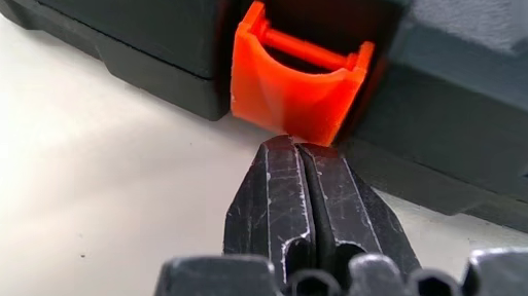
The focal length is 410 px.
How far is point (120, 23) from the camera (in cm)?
9.8
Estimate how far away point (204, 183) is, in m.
0.118
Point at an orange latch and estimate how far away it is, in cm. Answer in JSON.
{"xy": [296, 84], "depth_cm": 8.0}
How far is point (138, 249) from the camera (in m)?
0.108
